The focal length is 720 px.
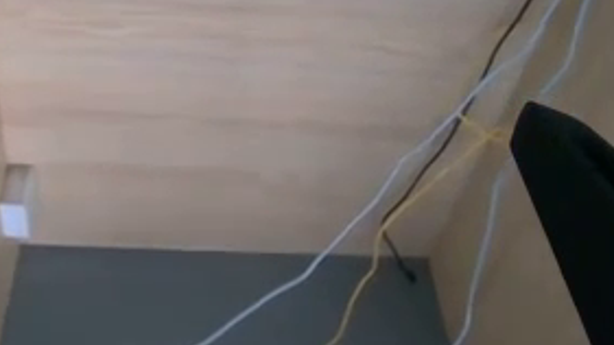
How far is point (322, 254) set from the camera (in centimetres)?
140.0

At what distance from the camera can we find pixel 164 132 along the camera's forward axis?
3.706ft

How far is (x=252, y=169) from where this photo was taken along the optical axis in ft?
4.011

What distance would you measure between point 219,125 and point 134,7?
0.253 metres

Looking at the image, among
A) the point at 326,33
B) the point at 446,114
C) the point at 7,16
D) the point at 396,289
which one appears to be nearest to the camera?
the point at 7,16

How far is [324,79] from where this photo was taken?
3.609ft

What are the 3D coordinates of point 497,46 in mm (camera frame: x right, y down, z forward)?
(268, -180, 1101)

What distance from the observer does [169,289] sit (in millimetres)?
1299

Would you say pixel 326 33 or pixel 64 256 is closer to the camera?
pixel 326 33

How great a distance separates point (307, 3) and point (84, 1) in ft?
0.981

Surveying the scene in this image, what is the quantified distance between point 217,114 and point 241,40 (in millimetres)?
145

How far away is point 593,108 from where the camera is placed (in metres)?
0.993

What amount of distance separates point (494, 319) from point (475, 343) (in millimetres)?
76

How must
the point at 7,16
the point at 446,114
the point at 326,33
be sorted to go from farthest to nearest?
the point at 446,114 → the point at 326,33 → the point at 7,16

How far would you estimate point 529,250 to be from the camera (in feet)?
3.690

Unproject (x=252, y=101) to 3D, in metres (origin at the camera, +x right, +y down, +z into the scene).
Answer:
(-0.082, -0.106, 1.109)

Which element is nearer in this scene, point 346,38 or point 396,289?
point 346,38

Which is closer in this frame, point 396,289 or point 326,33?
point 326,33

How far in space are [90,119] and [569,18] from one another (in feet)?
2.234

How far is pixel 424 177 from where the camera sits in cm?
128.1

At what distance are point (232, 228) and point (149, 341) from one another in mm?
248

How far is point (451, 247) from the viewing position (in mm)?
1350

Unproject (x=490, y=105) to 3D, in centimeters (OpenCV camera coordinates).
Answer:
(27.4, -10.1, 116.8)
